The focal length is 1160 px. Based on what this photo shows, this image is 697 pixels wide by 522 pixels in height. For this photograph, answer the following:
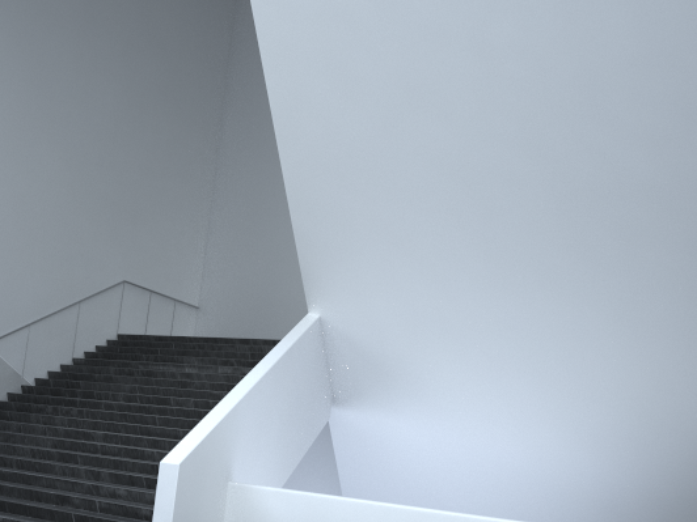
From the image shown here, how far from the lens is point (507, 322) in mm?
15112

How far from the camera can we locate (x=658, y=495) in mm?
15469

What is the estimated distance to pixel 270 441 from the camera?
15.7 meters

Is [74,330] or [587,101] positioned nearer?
[587,101]

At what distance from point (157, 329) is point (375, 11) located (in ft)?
44.4

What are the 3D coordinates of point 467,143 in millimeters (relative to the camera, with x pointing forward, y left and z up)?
(13413, -1348, 1337)

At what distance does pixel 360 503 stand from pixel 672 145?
5.01 metres

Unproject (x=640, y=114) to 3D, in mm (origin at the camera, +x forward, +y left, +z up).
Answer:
(11586, -2848, 1427)

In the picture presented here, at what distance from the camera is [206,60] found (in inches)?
1051

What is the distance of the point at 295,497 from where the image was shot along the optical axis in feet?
43.6

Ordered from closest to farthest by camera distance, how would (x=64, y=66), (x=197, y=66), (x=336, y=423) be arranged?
1. (x=336, y=423)
2. (x=64, y=66)
3. (x=197, y=66)

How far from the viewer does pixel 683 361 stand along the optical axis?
13.5 metres

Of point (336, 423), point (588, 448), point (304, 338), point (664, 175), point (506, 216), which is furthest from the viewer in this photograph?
point (336, 423)

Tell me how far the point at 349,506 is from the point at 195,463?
5.82 ft

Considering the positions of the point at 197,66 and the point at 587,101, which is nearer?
the point at 587,101

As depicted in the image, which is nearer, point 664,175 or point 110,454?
point 664,175

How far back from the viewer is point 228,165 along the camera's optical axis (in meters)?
27.1

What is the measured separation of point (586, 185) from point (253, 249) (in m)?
14.3

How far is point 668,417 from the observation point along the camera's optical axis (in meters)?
14.3

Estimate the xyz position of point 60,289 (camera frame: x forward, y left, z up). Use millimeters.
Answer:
(21536, 5373, -539)

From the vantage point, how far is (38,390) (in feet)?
66.3

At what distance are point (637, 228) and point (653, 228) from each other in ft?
0.64

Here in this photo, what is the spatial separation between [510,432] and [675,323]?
167 inches
